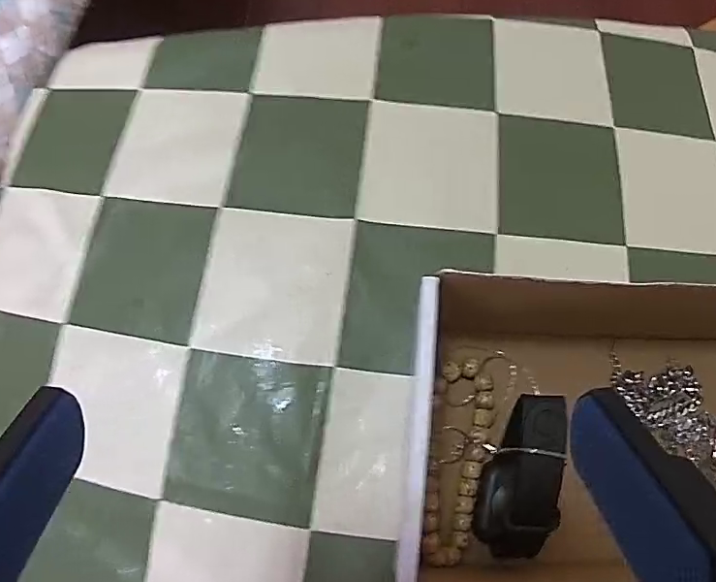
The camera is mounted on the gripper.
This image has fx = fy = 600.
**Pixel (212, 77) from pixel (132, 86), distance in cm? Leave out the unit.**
5

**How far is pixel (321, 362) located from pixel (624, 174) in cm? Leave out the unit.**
20

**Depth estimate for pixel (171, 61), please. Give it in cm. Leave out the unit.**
35

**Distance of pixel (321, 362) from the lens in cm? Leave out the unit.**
29

